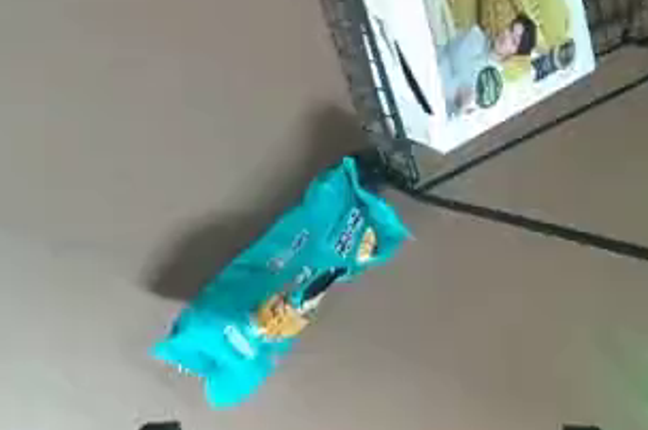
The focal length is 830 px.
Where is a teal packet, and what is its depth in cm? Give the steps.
Pixel: (246, 316)
Endpoints: (196, 374), (374, 196)
Apparent size = √((374 - 196)² + (374 - 196)²) = 252 px
Actual size ≈ 11.1 cm
Distance = focal length × actual size / apparent size = 830 × 11.1 / 252 = 36.6 cm
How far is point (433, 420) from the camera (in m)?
0.473
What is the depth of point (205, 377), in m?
0.367
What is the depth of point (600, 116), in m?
0.473
